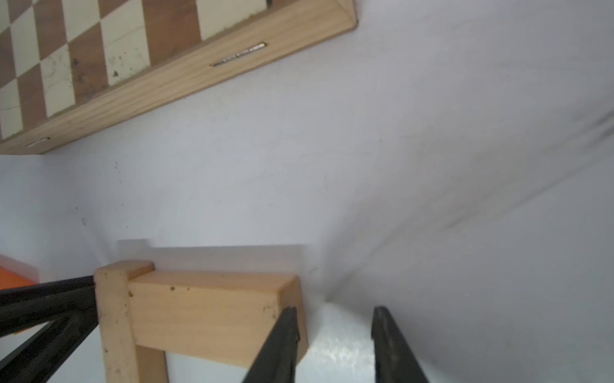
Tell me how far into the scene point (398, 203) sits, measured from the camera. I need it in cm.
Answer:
Approximately 9 cm
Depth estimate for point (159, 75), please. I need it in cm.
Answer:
Approximately 11 cm
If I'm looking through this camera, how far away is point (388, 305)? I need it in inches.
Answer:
Approximately 4 in
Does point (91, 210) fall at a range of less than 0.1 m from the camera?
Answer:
No
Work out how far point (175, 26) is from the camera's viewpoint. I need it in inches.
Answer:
Approximately 4 in
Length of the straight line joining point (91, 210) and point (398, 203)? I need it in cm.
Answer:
Approximately 18 cm
